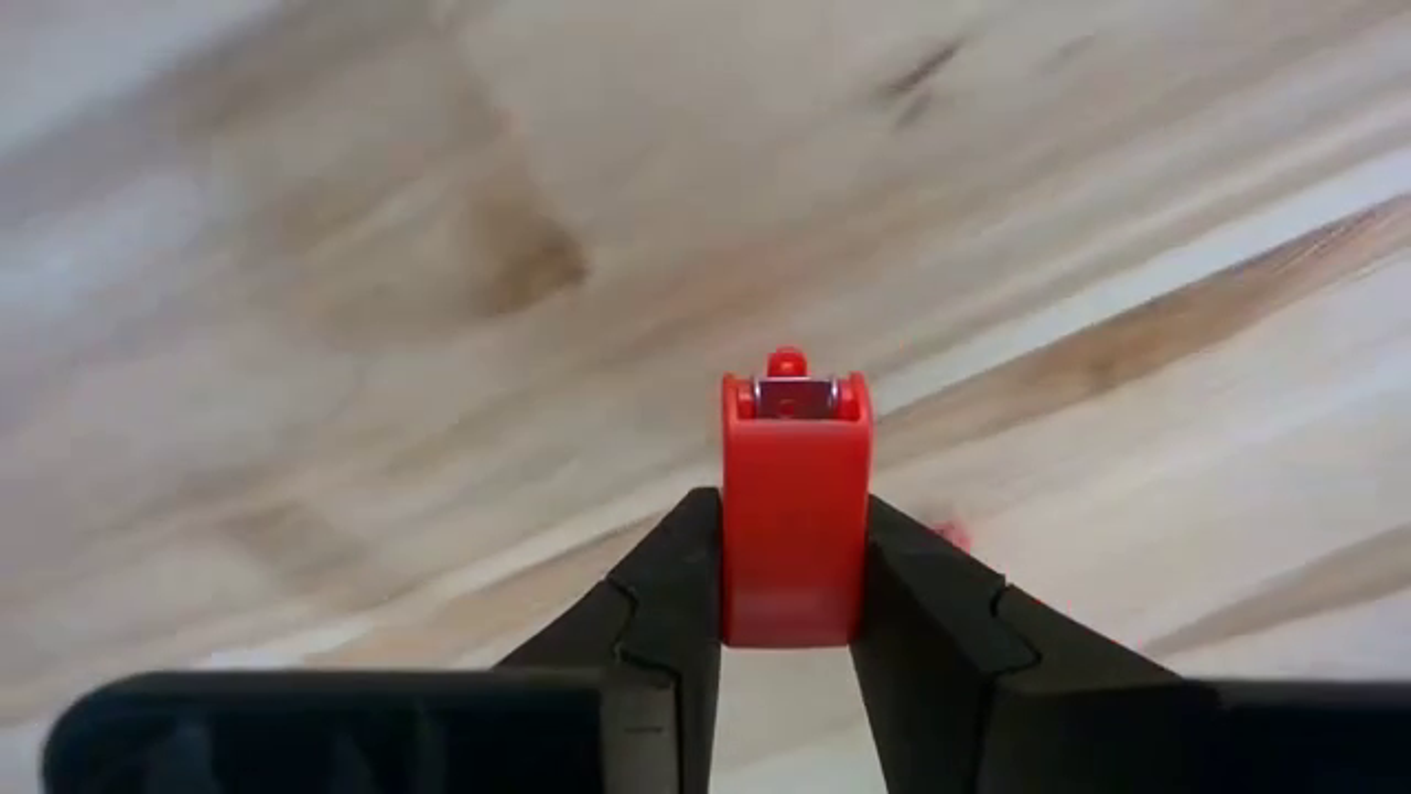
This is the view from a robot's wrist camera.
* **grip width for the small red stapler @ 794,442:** 1.7 centimetres
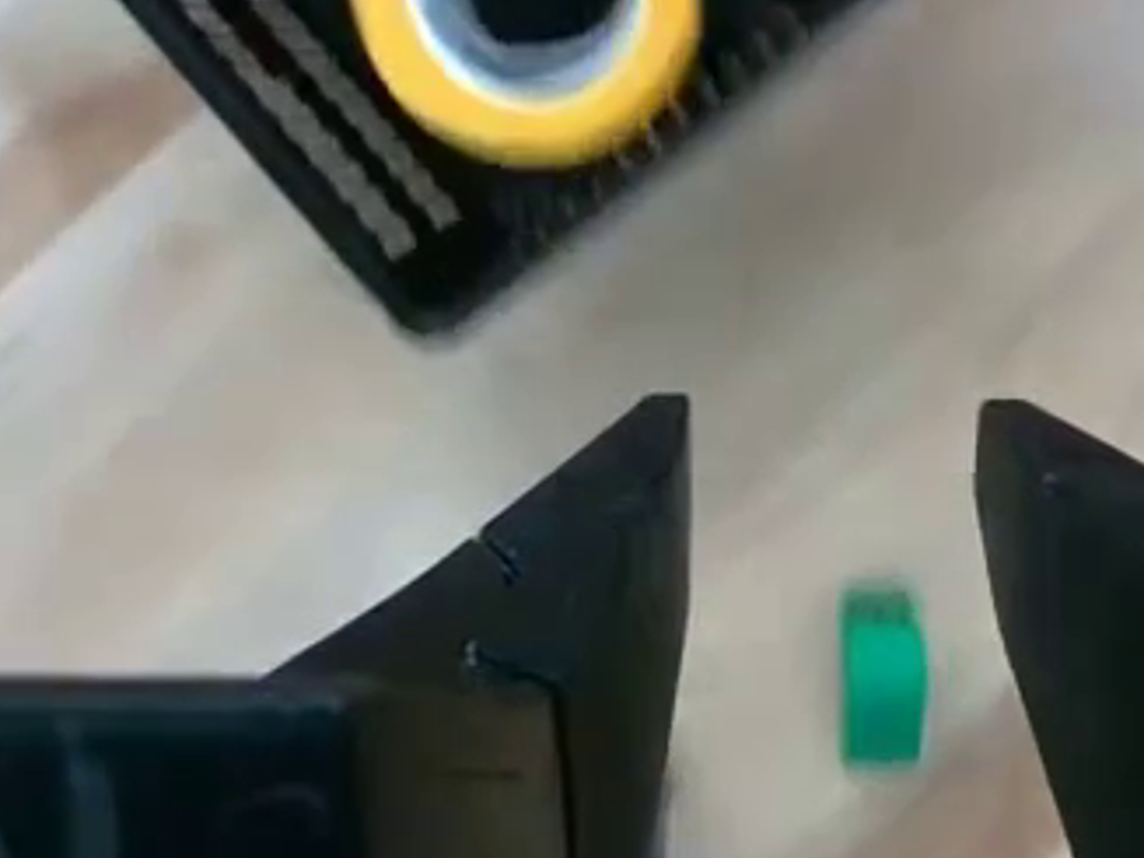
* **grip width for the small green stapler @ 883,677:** 1.9 centimetres
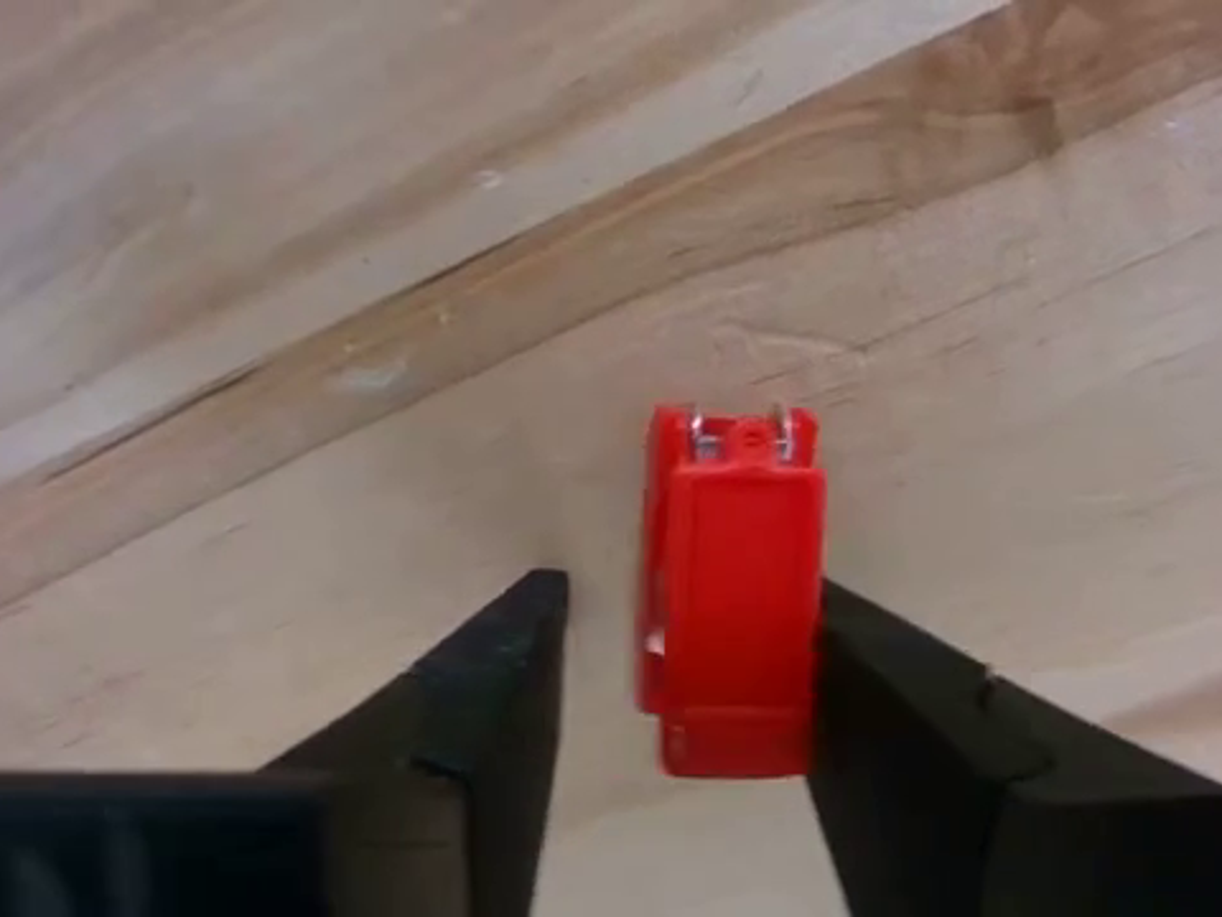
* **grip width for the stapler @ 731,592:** 1.8 centimetres
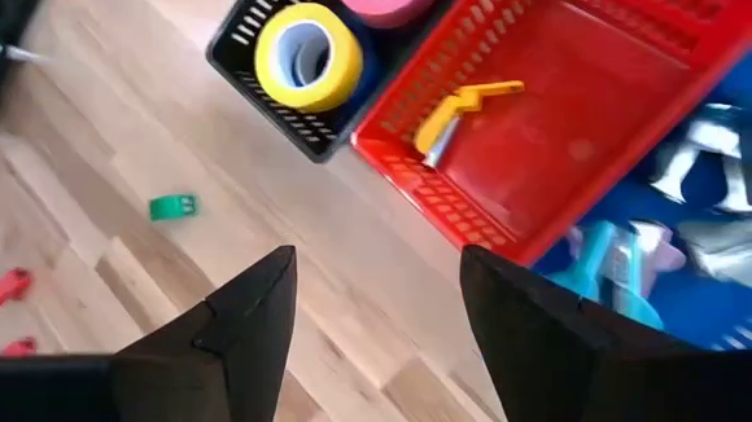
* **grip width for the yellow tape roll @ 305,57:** 6.7 centimetres
